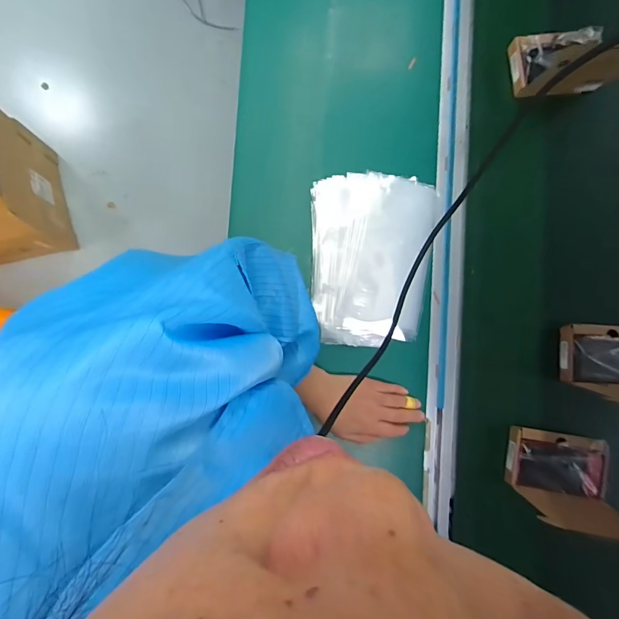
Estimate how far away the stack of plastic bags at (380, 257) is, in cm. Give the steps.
Endpoints: (374, 171), (374, 347)
Actual size ≈ 25.6 cm
Size in the image = 347 - 171 = 176 px
Focal length ≈ 400 px
Distance from the camera = focal length · actual size / size in the image = 400 · 25.6 / 176 = 58.2 cm
